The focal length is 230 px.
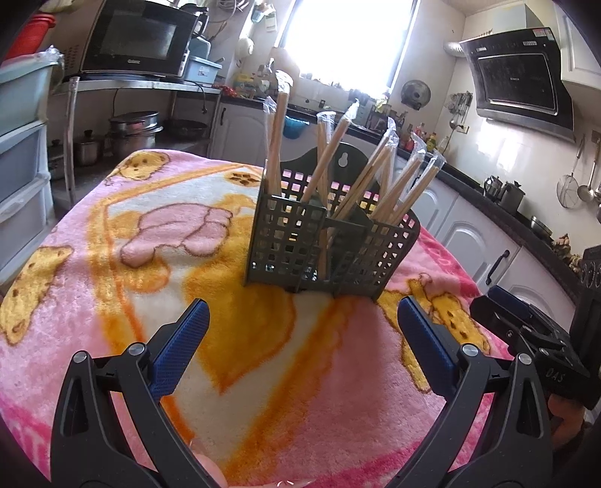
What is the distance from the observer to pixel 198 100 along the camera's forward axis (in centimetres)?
128.2

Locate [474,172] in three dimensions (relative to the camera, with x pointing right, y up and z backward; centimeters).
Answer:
(122.6, 47.0, -124.1)

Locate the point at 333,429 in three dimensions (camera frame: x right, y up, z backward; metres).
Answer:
(0.027, -0.149, -0.136)

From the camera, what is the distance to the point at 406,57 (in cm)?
147.5

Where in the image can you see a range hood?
(522, 79)

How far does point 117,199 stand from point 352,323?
1.307ft

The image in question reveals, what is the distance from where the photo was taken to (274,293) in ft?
0.816

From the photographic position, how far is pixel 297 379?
170 millimetres

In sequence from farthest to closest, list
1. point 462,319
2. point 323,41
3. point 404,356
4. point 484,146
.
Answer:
point 323,41, point 484,146, point 462,319, point 404,356

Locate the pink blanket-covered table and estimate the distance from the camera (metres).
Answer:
(112, 263), 0.195 metres

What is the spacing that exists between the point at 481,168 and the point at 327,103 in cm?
137.1

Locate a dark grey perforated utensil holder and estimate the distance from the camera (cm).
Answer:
(323, 244), 23.4 cm

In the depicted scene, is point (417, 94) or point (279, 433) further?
point (417, 94)

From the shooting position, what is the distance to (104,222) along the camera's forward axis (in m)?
0.243

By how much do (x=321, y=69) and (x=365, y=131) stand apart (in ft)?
2.692

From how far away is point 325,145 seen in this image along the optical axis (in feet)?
0.780

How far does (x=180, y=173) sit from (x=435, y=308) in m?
0.552

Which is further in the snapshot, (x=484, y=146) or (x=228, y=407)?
(x=484, y=146)

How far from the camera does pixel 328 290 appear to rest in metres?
0.271

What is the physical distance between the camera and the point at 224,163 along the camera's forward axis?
22.40 inches
